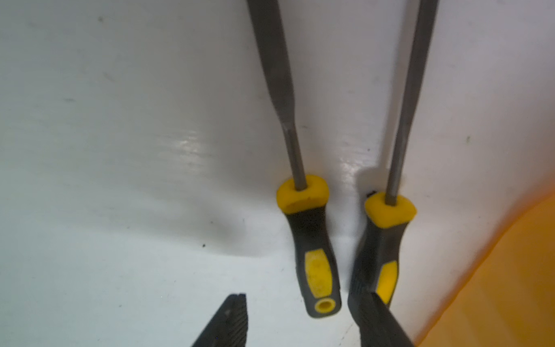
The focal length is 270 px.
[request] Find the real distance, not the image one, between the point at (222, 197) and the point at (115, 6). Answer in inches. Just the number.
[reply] 2.3
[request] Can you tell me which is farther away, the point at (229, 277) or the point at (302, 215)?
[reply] point at (229, 277)
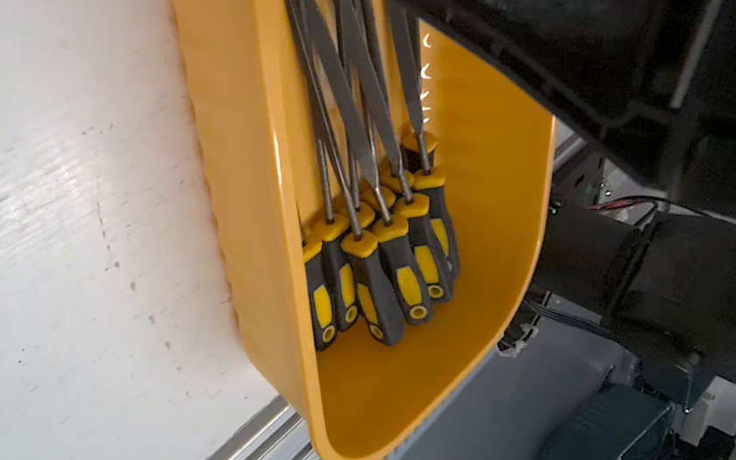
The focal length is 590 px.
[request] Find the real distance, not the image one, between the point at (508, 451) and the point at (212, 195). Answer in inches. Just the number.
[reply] 18.8
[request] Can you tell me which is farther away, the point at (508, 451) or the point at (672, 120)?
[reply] point at (508, 451)
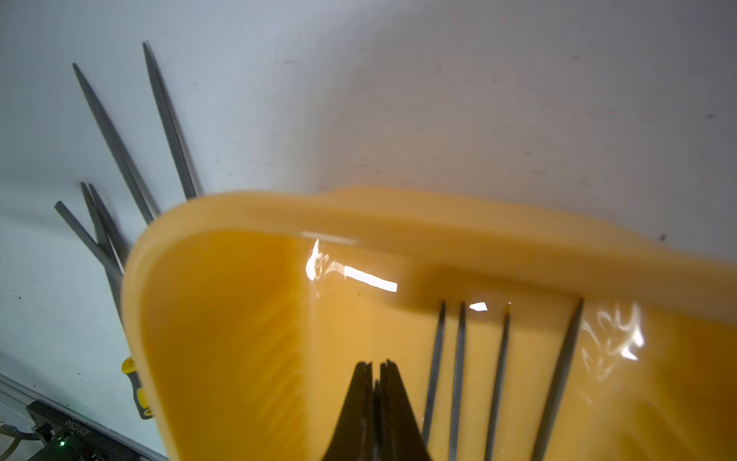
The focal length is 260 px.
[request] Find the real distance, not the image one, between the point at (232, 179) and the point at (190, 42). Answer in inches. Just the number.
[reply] 2.1
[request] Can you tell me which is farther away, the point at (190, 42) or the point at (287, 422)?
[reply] point at (287, 422)
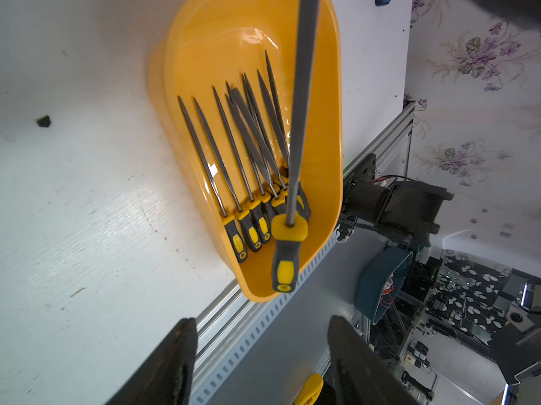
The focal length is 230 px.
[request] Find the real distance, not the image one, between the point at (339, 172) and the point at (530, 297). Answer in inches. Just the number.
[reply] 28.1
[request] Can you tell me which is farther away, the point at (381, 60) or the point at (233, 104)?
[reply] point at (381, 60)
